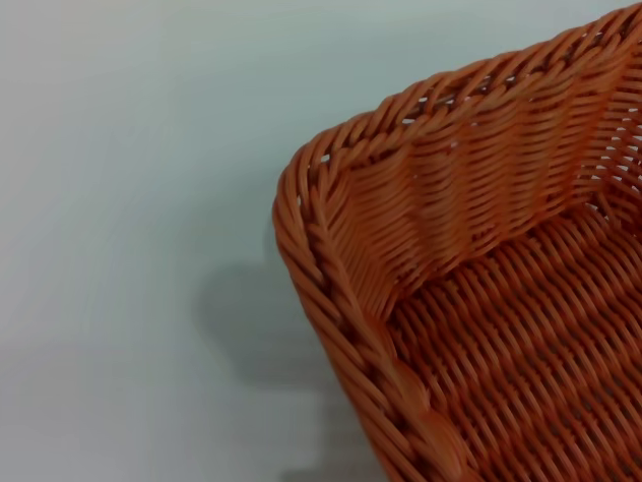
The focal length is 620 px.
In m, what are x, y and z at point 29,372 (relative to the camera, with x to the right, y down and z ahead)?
(-0.122, 0.055, 0.261)

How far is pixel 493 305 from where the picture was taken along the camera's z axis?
288 millimetres

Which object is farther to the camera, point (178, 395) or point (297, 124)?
point (297, 124)

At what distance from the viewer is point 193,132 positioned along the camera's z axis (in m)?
0.31

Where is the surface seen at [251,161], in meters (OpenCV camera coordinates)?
(-0.035, -0.040, 0.308)

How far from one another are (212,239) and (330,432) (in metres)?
0.10

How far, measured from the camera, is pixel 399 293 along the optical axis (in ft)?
0.94

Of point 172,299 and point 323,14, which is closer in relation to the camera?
point 172,299

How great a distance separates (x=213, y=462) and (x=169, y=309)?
0.221 feet

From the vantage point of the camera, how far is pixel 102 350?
264 millimetres

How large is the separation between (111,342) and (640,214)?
0.25 m

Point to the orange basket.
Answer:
[484, 302]

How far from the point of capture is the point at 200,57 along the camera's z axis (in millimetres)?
336

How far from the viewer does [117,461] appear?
0.812 ft

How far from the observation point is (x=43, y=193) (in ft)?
0.97

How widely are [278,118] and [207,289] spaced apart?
0.326 feet

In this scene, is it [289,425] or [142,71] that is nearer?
[289,425]

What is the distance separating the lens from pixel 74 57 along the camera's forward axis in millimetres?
333
